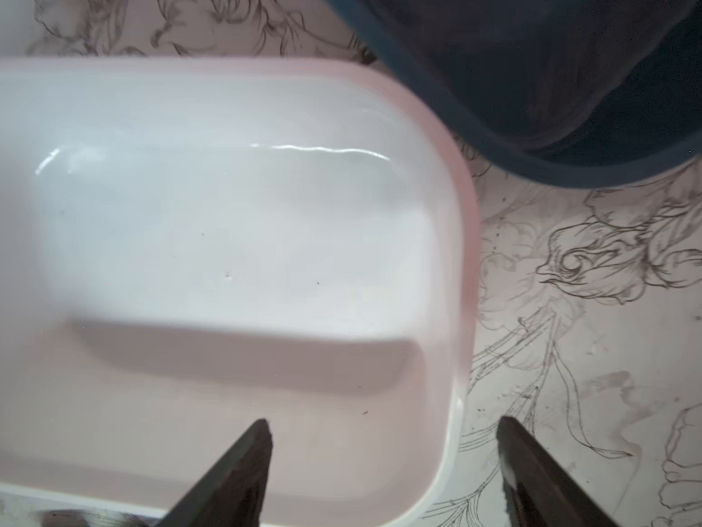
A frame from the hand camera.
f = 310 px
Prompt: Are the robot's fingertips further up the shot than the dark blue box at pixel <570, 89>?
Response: No.

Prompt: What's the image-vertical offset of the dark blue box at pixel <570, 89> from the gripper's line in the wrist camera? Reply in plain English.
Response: A correction of 9.1 centimetres up.

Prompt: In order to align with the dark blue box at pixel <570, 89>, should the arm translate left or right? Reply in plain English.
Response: Right.

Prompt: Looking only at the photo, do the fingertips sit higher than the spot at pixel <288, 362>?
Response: No.

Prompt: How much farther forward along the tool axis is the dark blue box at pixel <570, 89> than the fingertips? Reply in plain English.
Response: 9.2 centimetres forward.

